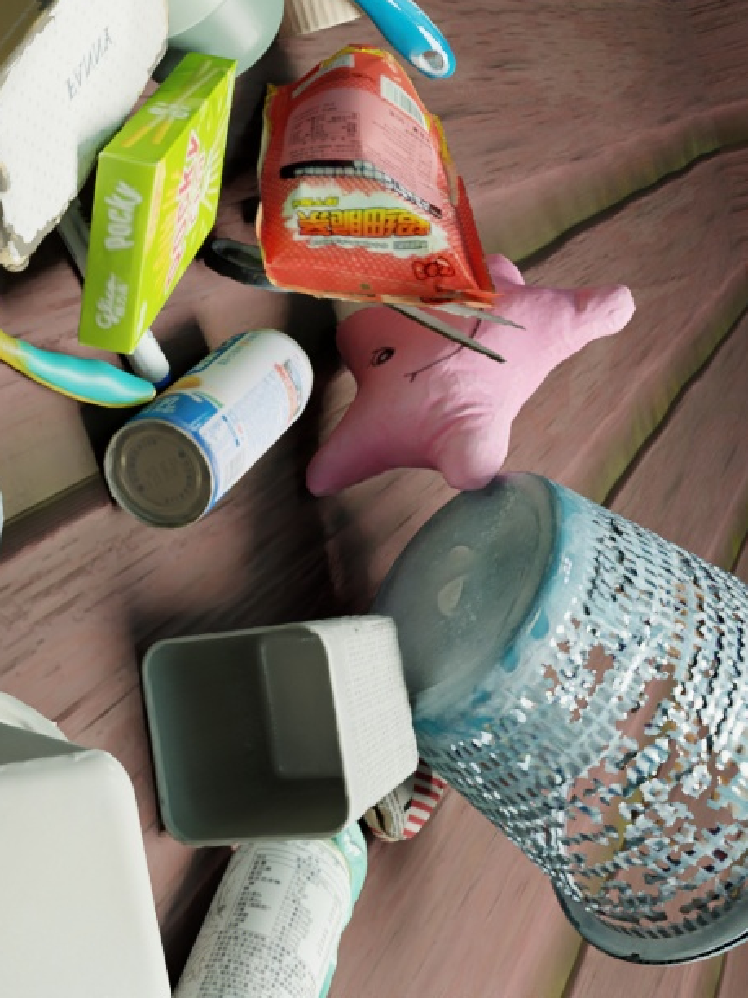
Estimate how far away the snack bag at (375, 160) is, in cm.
81.5
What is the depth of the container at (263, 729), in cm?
68.6
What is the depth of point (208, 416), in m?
0.677
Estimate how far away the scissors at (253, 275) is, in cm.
79.0
